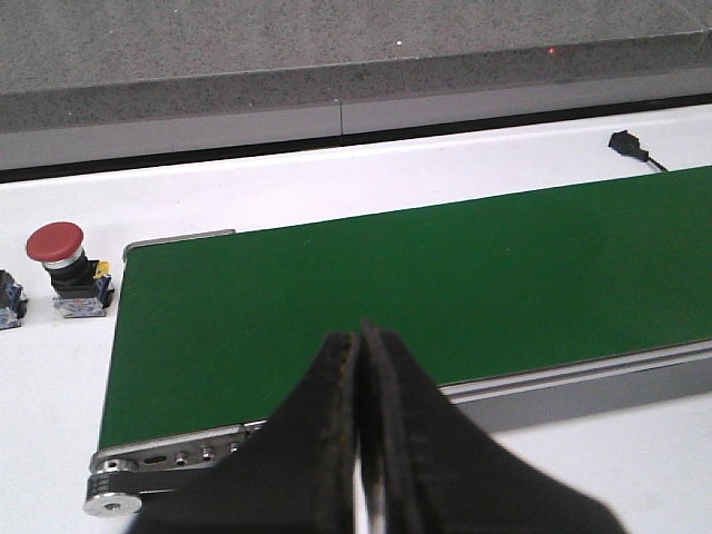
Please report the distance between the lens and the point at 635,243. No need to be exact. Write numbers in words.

Thirty-nine centimetres.

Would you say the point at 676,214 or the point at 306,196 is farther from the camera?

The point at 306,196.

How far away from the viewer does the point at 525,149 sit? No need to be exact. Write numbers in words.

Fifty-eight centimetres.

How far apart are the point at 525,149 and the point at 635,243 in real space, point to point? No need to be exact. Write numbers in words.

Twenty-two centimetres.

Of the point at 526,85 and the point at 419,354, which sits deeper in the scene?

The point at 526,85.

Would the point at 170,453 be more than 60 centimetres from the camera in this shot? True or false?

False.

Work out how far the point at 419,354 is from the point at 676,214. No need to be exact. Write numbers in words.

Twenty-three centimetres.

